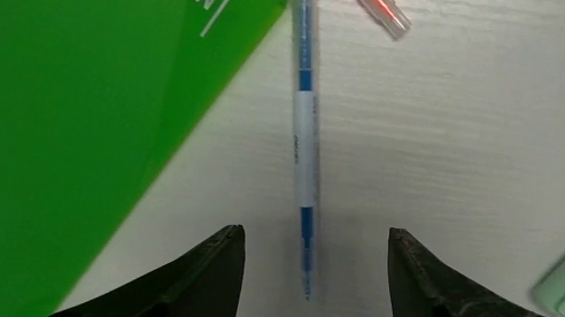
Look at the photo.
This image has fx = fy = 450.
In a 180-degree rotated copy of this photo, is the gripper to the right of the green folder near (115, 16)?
no
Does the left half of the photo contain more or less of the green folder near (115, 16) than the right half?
more
